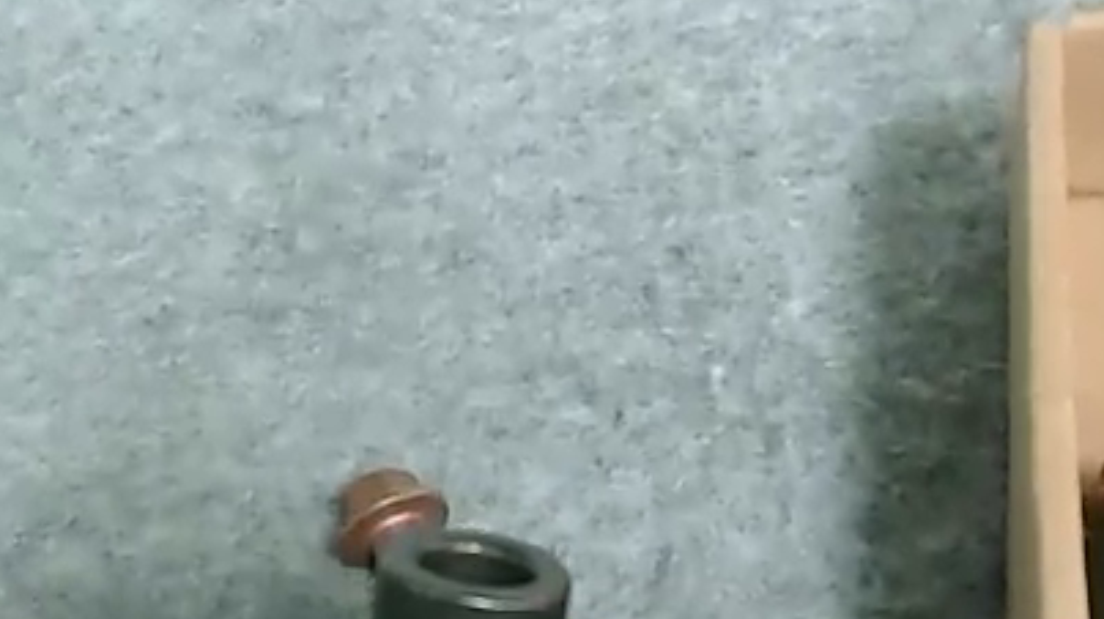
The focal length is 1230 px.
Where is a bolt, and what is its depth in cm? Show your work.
Pixel: (384, 502)
Edges: (336, 536), (427, 485)
Span in the image = √((427 - 336)² + (536 - 485)²) = 104 px
Physical span ≈ 1.8 cm
Distance = focal length × physical span / span in the image = 1230 × 1.8 / 104 = 21.3 cm
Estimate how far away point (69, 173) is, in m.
0.293
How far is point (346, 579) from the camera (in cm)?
21.6
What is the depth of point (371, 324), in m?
0.250
